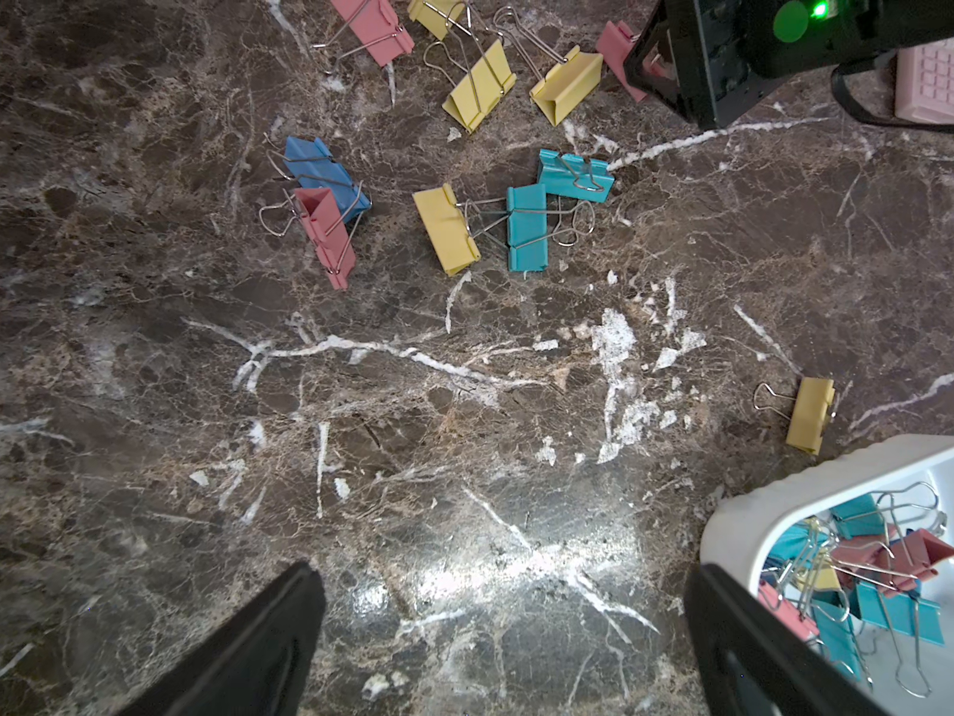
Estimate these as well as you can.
how far do the fingers have to go forward to get to the yellow clip at [443, 219]
I need it in mm. Roughly is fine.

203

The pink binder clip at [618, 38]: lateral and vertical shift needed to align the TCP in mm? Roughly is fine.

right: 83, up: 149

How long is a straight line from the fingertips to the blue binder clip at [578, 177] in mm? Roughly is fine.

239

what in-plane offset gets the end effector aligned with the yellow clip at [443, 219] in the wrist cam view
I need it in mm. Roughly is fine.

left: 39, up: 45

Determine the axial distance between the fingertips and the pink binder clip at [618, 38]. I need it in mm. Roughly is fine.

291

